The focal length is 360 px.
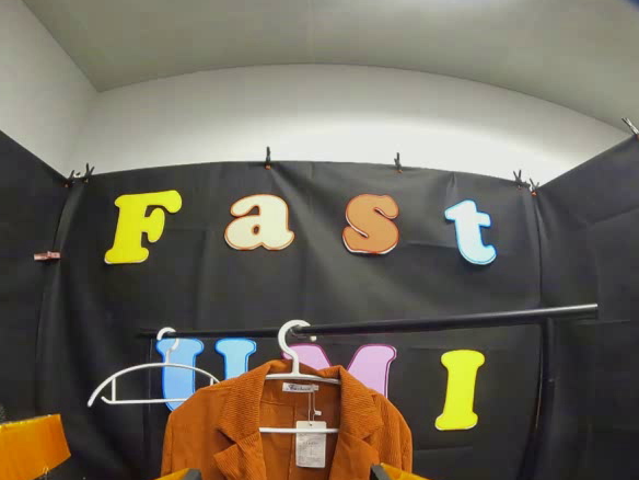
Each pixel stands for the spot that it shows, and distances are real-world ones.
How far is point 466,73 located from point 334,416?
8.278ft

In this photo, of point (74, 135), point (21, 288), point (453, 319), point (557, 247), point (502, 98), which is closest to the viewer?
point (453, 319)

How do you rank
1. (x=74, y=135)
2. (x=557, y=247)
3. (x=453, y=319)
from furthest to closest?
(x=74, y=135) > (x=557, y=247) > (x=453, y=319)

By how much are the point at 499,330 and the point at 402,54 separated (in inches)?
76.45

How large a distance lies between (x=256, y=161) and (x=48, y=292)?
96.0 cm

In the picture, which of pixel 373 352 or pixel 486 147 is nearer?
pixel 373 352

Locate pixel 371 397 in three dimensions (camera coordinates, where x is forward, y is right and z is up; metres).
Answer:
(0.510, 0.091, -0.283)

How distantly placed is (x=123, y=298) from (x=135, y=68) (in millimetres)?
1830

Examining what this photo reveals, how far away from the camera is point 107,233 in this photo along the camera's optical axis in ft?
3.67

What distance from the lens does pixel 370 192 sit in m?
1.29

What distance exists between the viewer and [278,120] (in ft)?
5.76

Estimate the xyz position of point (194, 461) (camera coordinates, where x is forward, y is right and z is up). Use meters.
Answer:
(0.400, -0.185, -0.370)

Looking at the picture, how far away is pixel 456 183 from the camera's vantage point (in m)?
1.36

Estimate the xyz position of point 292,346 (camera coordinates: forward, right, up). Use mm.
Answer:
(1024, -80, -369)

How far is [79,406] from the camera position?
0.86 m

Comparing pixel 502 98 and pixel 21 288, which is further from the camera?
pixel 502 98

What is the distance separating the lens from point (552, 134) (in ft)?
6.45

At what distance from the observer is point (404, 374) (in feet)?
3.29

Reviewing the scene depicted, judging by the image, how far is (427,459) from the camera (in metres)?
0.88

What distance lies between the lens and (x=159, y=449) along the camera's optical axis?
839 mm

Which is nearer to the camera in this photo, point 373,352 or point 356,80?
point 373,352

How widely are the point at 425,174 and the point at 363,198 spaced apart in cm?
31.1

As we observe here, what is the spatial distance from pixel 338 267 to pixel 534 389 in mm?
898
